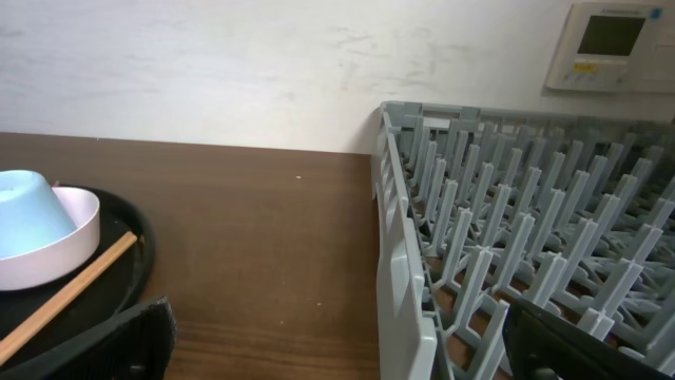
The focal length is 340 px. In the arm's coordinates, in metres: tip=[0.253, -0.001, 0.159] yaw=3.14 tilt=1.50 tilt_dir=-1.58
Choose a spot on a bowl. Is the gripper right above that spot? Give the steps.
Bowl: at (34, 268)
Where the gripper would land: below the picture
Gap right in the picture: about -0.258 m
Gap up in the picture: about 0.160 m
Picture right, in the arm's axes = (cos(yaw), sin(yaw)) = (cos(3.14), sin(3.14)) = (-1.000, 0.002)
Picture up, in the arm's axes = (-sin(yaw), cos(yaw)) = (-0.002, -1.000)
Move = gap right * picture right + gap up * picture up = -0.258 * (-1.000, 0.002) + 0.160 * (-0.002, -1.000) = (0.258, -0.161) m
Goal = tip + move = (0.253, -0.001) + (0.258, -0.161) = (0.511, -0.162) m
Distance to move = sqrt(0.258^2 + (-0.161)^2) = 0.304 m
Lined up (within 0.02 m)? 0.304 >= 0.02, so no
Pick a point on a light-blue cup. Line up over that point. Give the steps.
Light-blue cup: at (36, 222)
Where the gripper would land: below the picture
Gap right in the picture: about -0.261 m
Gap up in the picture: about 0.183 m
Picture right, in the arm's axes = (cos(yaw), sin(yaw)) = (cos(3.14), sin(3.14)) = (-1.000, 0.002)
Picture up, in the arm's axes = (-sin(yaw), cos(yaw)) = (-0.002, -1.000)
Move = gap right * picture right + gap up * picture up = -0.261 * (-1.000, 0.002) + 0.183 * (-0.002, -1.000) = (0.261, -0.184) m
Goal = tip + move = (0.253, -0.001) + (0.261, -0.184) = (0.514, -0.185) m
Distance to move = sqrt(0.261^2 + (-0.184)^2) = 0.319 m
Lined up before the move (within 0.02 m)? 0.319 >= 0.02, so no
